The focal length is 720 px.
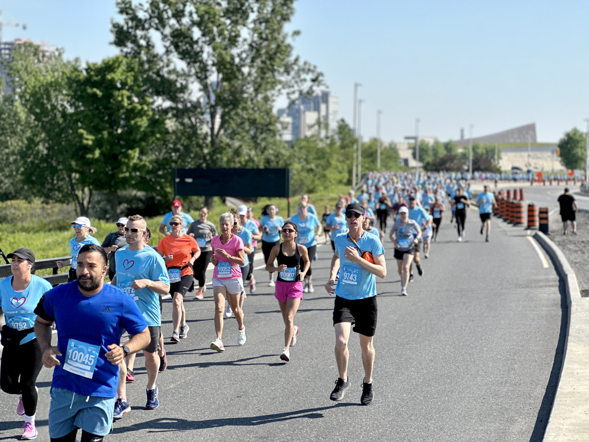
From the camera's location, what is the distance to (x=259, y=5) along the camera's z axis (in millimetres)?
46812

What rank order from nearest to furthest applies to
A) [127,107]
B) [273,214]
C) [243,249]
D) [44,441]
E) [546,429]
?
[44,441], [546,429], [243,249], [273,214], [127,107]

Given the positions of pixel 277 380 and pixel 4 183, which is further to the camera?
pixel 4 183

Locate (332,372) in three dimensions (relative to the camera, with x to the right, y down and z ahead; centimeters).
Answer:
(44, 176, 838)

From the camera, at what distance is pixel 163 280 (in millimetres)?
6977

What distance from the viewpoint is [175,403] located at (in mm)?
7160

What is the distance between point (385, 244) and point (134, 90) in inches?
1002

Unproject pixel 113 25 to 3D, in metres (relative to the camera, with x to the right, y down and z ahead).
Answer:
(-11.77, -12.72, 46.88)

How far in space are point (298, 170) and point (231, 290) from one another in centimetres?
4102

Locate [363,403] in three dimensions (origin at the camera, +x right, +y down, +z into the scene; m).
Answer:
(0.69, 1.81, 7.14)

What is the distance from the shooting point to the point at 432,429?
6.39 m

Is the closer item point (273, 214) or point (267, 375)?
point (267, 375)

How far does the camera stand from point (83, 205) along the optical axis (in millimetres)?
54562

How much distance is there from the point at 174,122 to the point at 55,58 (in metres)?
26.0

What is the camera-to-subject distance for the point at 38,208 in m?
56.5

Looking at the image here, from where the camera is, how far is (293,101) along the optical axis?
4831 centimetres

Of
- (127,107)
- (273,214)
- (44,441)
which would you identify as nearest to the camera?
(44,441)

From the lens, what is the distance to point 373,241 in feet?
23.9

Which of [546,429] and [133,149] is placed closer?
[546,429]

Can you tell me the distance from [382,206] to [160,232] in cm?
1319

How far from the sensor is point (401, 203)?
24188 millimetres

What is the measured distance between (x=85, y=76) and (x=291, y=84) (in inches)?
533

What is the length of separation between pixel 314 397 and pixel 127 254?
2.38 metres
